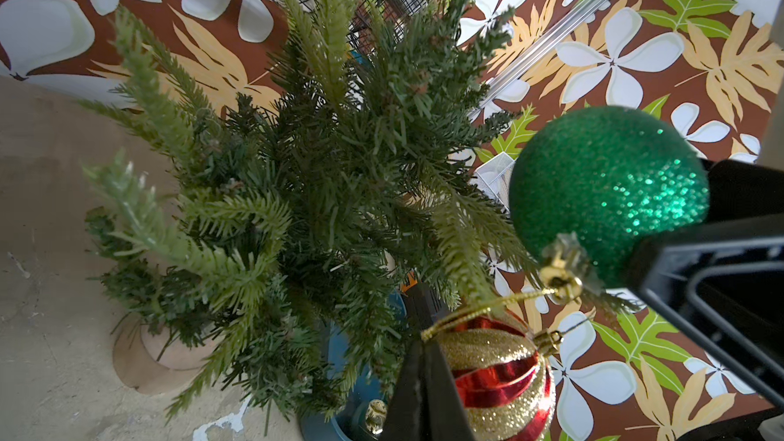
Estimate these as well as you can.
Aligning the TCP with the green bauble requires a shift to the right.
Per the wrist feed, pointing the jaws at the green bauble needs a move up.
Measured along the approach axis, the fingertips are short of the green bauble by one centimetre.
